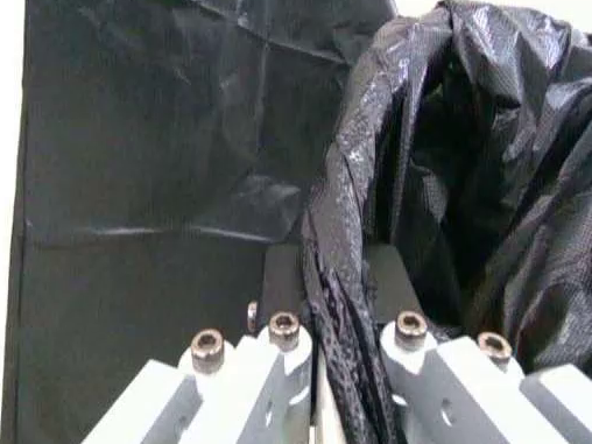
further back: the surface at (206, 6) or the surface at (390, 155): The surface at (206, 6).
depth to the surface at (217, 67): 0.25 m.
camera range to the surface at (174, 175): 0.25 m.
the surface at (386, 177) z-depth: 0.13 m.
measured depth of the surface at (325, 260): 0.10 m.
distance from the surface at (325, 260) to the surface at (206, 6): 0.18 m.
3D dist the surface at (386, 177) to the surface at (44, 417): 0.24 m.
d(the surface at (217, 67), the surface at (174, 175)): 0.06 m.
